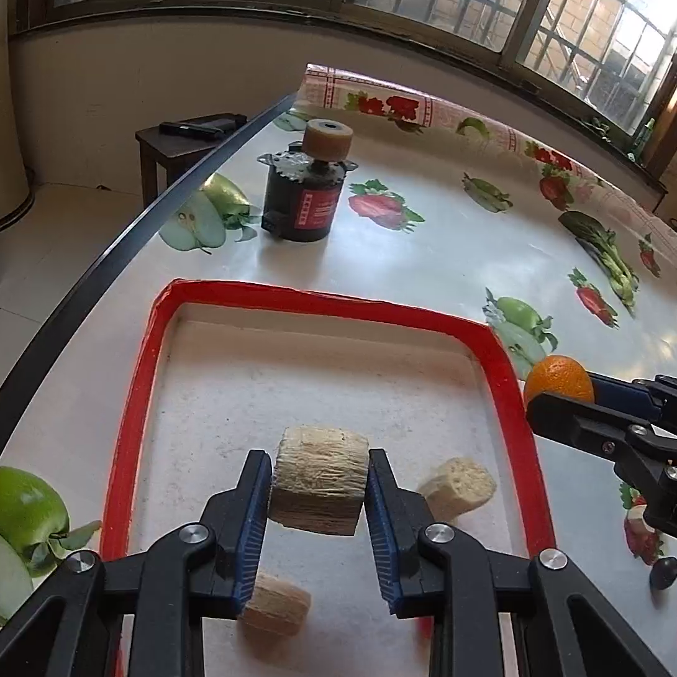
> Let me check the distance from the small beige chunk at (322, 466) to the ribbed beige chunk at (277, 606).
6.9 centimeters
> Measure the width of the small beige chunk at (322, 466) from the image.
2.5 centimeters
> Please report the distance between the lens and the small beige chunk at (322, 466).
10.1 centimeters
